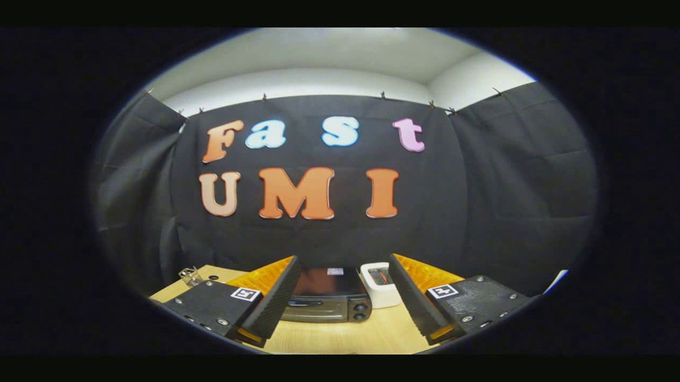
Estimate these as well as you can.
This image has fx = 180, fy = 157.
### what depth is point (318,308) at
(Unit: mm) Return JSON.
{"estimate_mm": 325}

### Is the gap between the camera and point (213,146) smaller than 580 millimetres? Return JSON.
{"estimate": false}

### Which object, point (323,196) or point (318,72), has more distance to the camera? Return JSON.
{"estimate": "point (318,72)"}

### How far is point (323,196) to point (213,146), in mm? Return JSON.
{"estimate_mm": 770}

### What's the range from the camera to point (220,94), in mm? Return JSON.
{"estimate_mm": 1171}

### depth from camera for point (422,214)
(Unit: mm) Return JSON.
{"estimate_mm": 885}

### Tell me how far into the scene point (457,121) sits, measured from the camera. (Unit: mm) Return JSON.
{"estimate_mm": 983}

